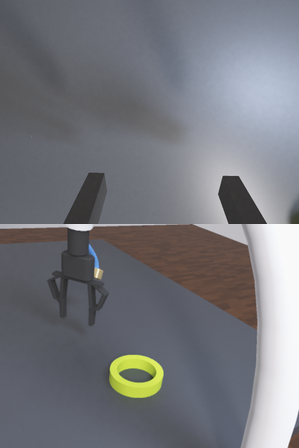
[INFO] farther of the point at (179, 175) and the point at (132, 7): The point at (179, 175)
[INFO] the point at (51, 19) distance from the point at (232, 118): 0.120 m
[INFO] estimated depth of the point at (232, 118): 0.120 m
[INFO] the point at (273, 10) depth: 0.091 m
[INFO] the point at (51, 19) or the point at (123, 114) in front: The point at (51, 19)
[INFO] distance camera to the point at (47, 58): 0.105 m
